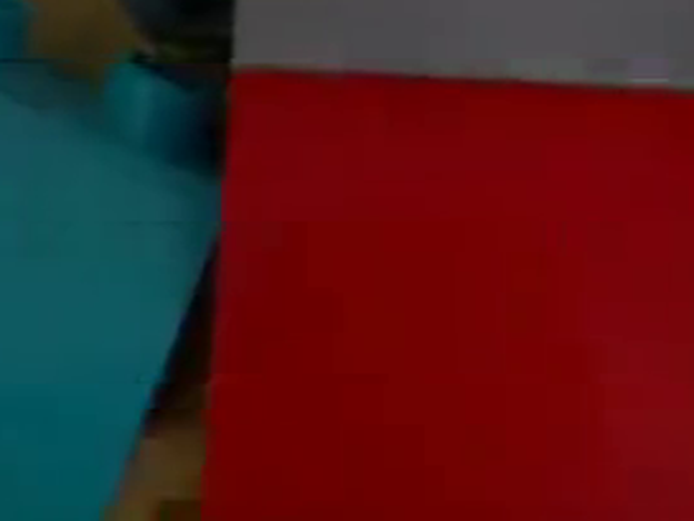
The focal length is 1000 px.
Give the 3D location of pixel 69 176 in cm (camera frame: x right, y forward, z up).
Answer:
(-1.8, 6.6, 0.6)

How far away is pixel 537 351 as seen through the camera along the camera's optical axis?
0.197ft

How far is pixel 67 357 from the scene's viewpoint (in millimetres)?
65

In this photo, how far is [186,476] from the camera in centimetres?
9.6

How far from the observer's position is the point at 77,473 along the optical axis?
64 millimetres

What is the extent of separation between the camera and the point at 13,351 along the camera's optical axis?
6.4 centimetres

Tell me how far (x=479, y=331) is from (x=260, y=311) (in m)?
0.013

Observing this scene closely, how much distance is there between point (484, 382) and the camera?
2.37 inches

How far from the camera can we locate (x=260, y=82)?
0.062 metres

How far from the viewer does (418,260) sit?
6.1 centimetres

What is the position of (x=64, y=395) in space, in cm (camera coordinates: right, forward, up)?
(-1.9, 6.4, -0.9)

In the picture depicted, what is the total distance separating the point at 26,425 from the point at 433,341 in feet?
0.089

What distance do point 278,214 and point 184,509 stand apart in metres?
0.043

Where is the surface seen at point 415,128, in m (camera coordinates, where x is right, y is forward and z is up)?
(0.004, 0.062, 0.008)

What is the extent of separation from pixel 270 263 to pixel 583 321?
0.019 metres

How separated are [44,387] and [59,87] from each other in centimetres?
2.2

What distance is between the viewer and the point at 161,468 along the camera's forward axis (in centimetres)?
9.6
